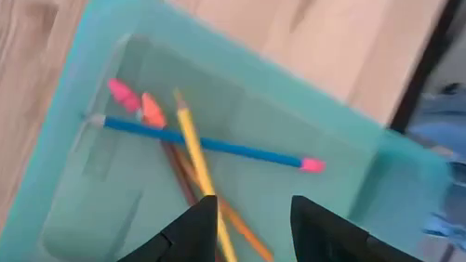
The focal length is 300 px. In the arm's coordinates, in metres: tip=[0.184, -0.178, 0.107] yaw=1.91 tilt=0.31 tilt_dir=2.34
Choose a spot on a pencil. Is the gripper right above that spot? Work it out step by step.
Pencil: at (185, 120)
Spot straight below the gripper: (203, 153)
Error right in the image ~ -0.011 m
Error up in the image ~ 0.023 m
Image right, in the arm's axes = (cos(yaw), sin(yaw)) = (cos(1.91), sin(1.91)) = (-0.333, 0.943)
Image up, in the arm's axes = (-sin(yaw), cos(yaw)) = (-0.943, -0.333)
Move = error right * image right + error up * image up = -0.011 * (-0.333, 0.943) + 0.023 * (-0.943, -0.333) = (-0.018, -0.018) m
New position = tip + move = (0.184, -0.178) + (-0.018, -0.018) = (0.166, -0.196) m
Distance to move = sqrt((-0.018)**2 + (-0.018)**2) = 0.025 m
Lined up (within 0.02 m)? 0.025 >= 0.02, so no
